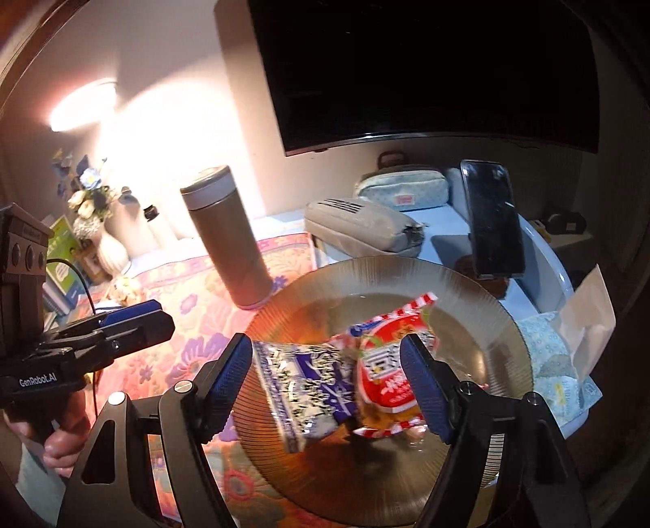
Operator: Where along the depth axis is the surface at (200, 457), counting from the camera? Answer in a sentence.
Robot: The surface at (200, 457) sits about 1.8 inches away.
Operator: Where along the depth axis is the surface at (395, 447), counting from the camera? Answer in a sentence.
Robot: The surface at (395, 447) sits about 6.9 inches away.
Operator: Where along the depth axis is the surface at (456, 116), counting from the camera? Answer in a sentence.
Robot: The surface at (456, 116) sits about 13.7 inches away.
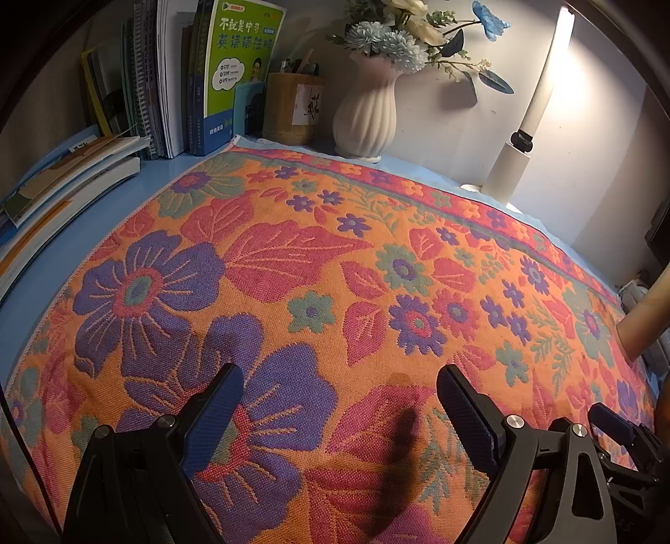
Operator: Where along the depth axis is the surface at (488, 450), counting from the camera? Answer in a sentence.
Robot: The surface at (488, 450) sits about 2.4 inches away.
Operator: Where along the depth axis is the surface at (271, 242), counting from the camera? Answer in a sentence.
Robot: The surface at (271, 242) sits about 7.0 inches away.
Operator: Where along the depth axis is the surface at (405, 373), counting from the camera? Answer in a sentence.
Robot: The surface at (405, 373) sits about 5.3 inches away.
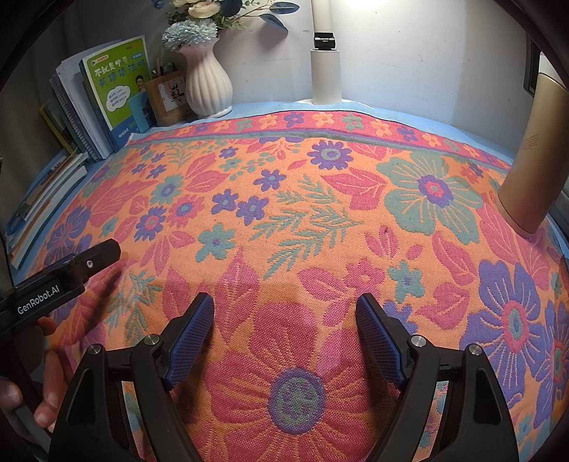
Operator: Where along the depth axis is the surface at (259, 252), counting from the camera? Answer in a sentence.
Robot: The surface at (259, 252) sits about 5.9 inches away.
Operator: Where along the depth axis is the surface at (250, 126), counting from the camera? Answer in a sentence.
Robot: The surface at (250, 126) sits about 11.1 inches away.
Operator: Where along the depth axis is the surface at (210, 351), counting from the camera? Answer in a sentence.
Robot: The surface at (210, 351) sits about 4.2 inches away.
